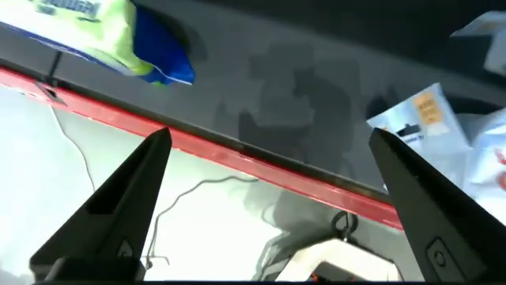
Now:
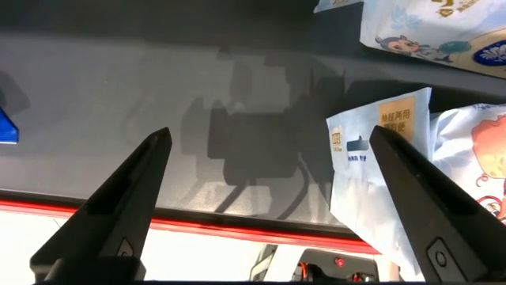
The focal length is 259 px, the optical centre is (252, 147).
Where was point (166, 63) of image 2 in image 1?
[322, 50]
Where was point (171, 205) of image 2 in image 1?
[302, 160]
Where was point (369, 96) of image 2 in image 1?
[482, 111]
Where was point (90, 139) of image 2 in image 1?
[249, 94]
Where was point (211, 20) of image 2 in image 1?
[364, 25]
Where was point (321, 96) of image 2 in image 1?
hidden
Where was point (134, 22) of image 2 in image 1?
[303, 13]
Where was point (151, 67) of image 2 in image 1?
[309, 50]
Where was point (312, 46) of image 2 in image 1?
[442, 62]
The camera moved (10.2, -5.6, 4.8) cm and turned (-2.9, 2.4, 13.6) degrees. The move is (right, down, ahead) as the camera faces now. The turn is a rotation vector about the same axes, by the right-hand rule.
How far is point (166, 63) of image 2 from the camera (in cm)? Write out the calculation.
In image 1: (322, 50)
Lens distortion: small
Corrected for the turn = (322, 50) rotated by (2.9, -2.4, -13.6) degrees = (285, 23)
Parallax in x = 285 - 166 = 119 px
Pixels from centre = 285 - 252 = 33 px
Depth = (focal length * move right - pixels from centre * move ahead) / parallax = (259 * 10.2 - 33 * 4.8) / 119 = (2641.8 - 158.4) / 119 = 2483.4 / 119 = 20.9 cm
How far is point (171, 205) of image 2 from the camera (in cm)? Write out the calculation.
In image 1: (302, 160)
Lens distortion: small
Corrected for the turn = (302, 160) rotated by (2.9, -2.4, -13.6) degrees = (291, 136)
Parallax in x = 291 - 171 = 120 px
Pixels from centre = 291 - 252 = 39 px
Depth = (focal length * move right - pixels from centre * move ahead) / parallax = (259 * 10.2 - 39 * 4.8) / 120 = (2641.8 - 187.2) / 120 = 2454.6 / 120 = 20.5 cm
